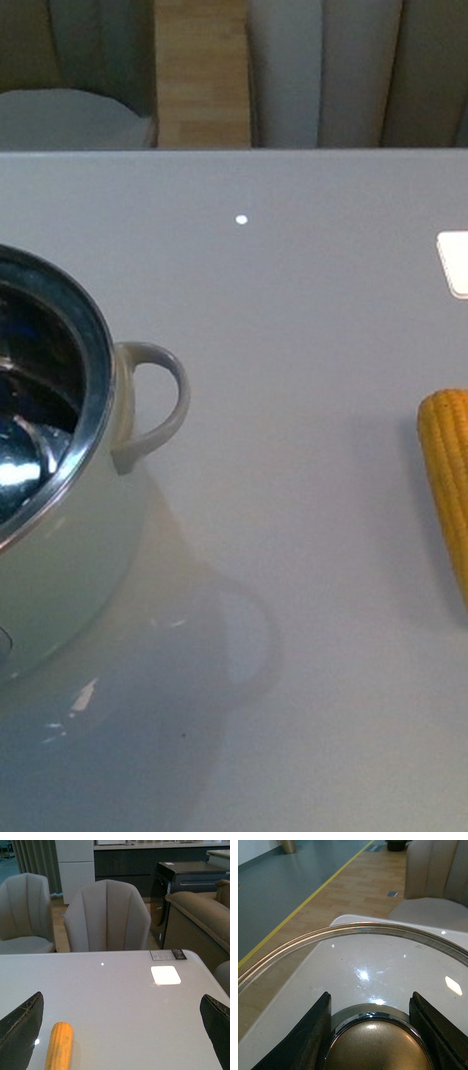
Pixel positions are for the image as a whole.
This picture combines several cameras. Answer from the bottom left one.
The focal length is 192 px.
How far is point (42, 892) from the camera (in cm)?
126.7
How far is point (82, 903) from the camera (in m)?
1.006
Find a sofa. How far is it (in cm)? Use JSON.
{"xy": [211, 931], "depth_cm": 117.1}
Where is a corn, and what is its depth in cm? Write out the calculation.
Position in the image: (59, 1045)
Endpoints: (49, 1045), (72, 1048)
Span in pixels = √((72 - 49)² + (1048 - 1045)²) = 23 px
Physical span ≈ 4.9 cm
Distance from the camera = focal length · physical span / span in pixels = 192 · 4.9 / 23 = 40.9 cm
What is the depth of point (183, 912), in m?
1.504
